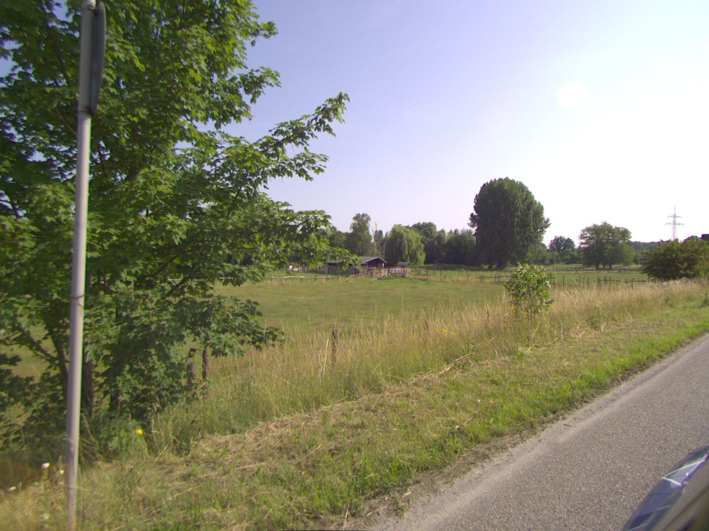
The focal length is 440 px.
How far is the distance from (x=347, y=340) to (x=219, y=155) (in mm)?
13730

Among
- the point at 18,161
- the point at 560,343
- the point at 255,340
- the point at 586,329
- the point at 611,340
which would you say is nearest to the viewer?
the point at 18,161

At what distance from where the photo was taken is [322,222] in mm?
3814

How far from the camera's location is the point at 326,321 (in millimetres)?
23165

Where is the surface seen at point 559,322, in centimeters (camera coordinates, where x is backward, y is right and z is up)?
(-1045, 464, -126)

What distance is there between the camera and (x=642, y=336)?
29.9ft

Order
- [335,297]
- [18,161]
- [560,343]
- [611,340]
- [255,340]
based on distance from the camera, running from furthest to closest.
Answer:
[335,297] → [255,340] → [560,343] → [611,340] → [18,161]

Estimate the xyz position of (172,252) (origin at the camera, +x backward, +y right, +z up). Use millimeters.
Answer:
(-5684, -2424, 163)

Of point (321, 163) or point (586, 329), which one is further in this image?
point (586, 329)

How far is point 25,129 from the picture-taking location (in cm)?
471

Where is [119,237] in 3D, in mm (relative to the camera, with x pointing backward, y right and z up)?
(-3854, -2135, 246)

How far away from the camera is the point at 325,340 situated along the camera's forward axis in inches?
675

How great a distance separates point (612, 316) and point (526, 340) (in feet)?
20.1

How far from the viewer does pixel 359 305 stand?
106ft

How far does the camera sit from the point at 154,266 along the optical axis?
6.19 meters

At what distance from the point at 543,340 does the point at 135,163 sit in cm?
795

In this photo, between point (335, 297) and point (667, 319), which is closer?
point (667, 319)

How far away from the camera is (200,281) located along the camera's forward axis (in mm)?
5302

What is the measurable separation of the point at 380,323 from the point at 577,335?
1176cm

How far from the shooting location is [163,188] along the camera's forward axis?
4325 mm

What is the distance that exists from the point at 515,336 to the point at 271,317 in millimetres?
19082

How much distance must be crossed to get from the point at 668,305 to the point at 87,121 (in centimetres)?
1991

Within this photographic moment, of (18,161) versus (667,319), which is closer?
(18,161)
